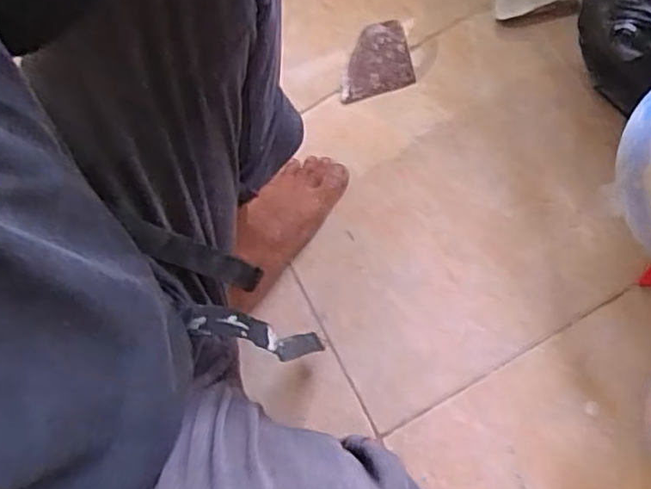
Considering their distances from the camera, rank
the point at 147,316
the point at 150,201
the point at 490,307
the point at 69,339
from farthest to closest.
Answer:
1. the point at 490,307
2. the point at 150,201
3. the point at 147,316
4. the point at 69,339

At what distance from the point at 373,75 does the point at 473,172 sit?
17.1 centimetres

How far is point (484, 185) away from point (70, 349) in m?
0.49

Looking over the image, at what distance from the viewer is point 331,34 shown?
795mm

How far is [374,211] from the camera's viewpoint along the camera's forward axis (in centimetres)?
70.4

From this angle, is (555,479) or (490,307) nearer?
(555,479)

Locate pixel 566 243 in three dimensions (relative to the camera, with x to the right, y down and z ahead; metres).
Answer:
(0.263, -0.002, 0.616)

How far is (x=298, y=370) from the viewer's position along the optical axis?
2.153ft

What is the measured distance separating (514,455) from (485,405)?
0.06m

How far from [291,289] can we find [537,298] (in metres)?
0.28

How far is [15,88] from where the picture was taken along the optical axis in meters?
0.32

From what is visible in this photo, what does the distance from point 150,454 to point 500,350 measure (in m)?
0.38

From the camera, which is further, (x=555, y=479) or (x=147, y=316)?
(x=555, y=479)

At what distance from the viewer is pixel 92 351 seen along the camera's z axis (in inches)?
12.68

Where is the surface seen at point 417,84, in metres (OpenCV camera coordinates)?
(0.116, -0.194, 0.733)

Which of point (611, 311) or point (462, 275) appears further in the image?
point (462, 275)

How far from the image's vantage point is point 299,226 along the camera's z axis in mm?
685

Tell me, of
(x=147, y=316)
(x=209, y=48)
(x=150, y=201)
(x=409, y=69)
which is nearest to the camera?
(x=147, y=316)

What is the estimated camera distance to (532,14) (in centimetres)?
69.9

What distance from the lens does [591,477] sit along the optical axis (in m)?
0.54

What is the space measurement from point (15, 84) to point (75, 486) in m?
0.19

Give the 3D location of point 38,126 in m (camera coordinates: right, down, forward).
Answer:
(-0.136, -0.057, 0.335)

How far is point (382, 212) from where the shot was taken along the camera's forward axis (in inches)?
27.58
